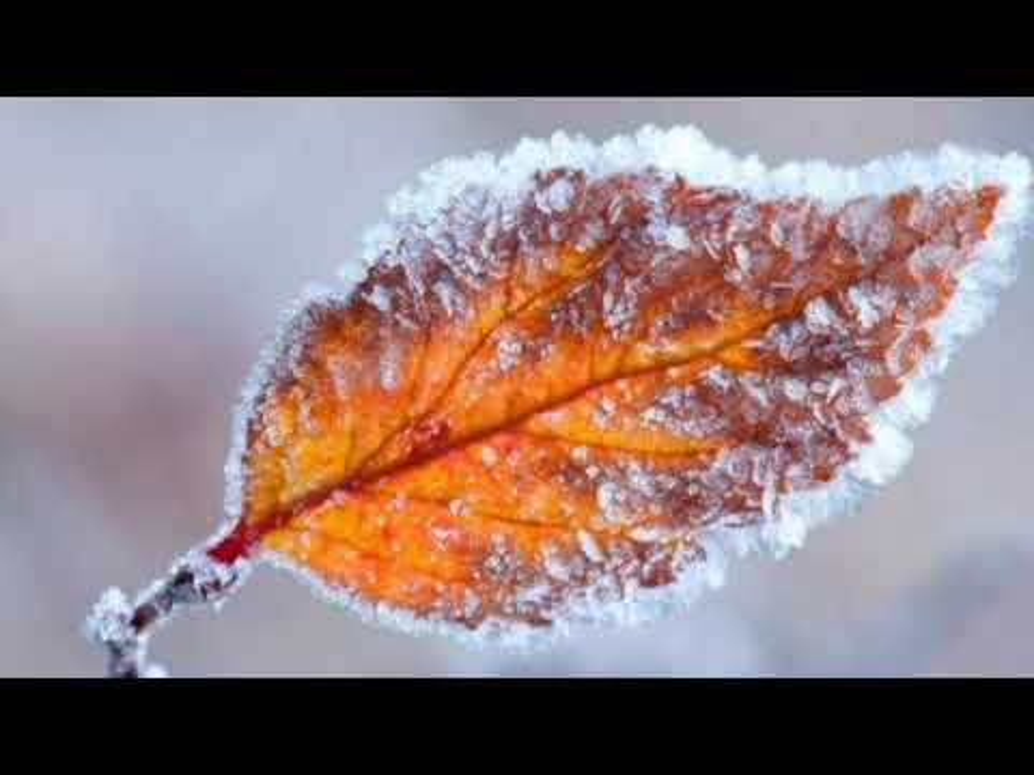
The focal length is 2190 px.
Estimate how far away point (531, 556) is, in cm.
9.7
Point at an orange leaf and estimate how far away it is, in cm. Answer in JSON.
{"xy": [599, 382], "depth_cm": 9.7}
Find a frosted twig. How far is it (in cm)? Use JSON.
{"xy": [158, 610], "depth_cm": 9.4}
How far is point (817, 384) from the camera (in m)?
0.093
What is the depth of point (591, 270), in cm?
9.6
